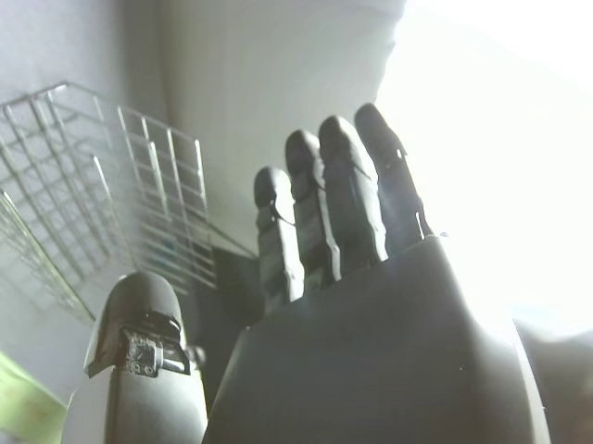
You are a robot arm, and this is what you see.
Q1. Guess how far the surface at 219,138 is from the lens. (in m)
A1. About 0.435m

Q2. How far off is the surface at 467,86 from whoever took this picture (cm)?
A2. About 33.2cm

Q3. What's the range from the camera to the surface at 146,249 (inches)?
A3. About 19.3in

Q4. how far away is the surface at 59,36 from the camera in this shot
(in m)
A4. About 0.257m

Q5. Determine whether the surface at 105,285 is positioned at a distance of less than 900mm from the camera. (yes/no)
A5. Yes

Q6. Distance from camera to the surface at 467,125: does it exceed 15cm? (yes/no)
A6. Yes

